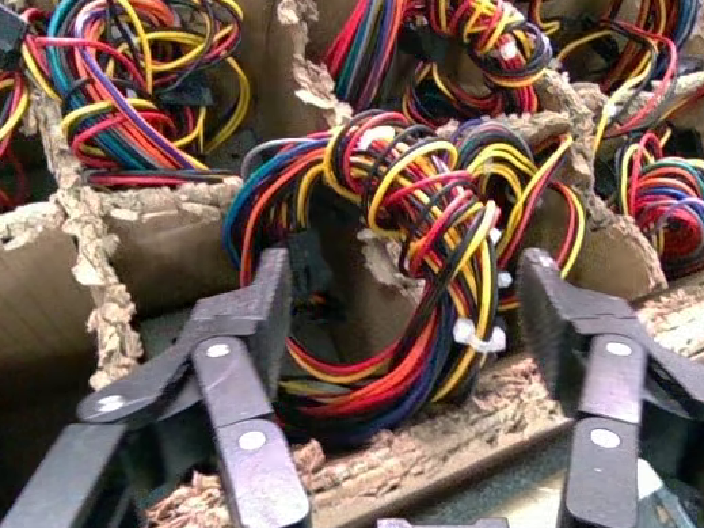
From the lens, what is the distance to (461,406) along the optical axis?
0.159 meters

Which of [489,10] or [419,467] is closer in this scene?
[419,467]

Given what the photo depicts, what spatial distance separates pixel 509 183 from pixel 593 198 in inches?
1.55

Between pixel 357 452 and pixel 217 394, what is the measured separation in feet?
0.215

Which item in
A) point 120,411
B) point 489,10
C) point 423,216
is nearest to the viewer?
point 120,411

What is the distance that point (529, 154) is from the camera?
20.5 centimetres

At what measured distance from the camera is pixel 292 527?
74 millimetres

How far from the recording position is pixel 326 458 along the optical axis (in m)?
0.162

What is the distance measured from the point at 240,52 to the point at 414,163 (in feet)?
0.343

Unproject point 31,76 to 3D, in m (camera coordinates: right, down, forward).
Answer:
(-0.091, -0.053, 0.169)

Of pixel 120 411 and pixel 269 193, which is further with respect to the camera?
pixel 269 193

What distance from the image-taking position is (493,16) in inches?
7.66

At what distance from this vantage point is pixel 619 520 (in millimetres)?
73

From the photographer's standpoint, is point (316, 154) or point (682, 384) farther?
point (316, 154)

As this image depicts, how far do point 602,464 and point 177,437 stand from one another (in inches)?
2.67

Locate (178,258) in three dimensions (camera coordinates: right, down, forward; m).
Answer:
(-0.057, -0.002, 0.196)

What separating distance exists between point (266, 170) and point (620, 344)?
0.348ft

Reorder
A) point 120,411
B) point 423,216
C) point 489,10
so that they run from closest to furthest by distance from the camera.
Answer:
point 120,411
point 423,216
point 489,10

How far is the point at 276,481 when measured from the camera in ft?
0.262

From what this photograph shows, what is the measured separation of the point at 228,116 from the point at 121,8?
0.246ft

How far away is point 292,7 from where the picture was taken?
210mm

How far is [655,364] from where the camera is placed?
106mm

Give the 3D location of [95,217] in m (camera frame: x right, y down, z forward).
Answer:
(-0.069, -0.012, 0.160)
